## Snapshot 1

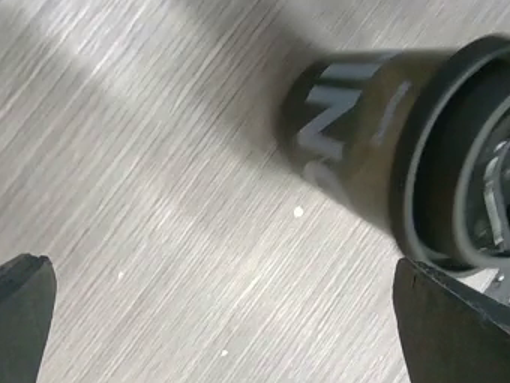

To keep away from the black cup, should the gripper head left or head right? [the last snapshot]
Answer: Left
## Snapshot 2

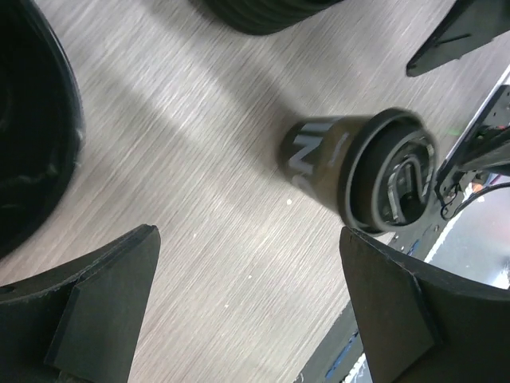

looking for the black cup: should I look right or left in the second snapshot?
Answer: Right
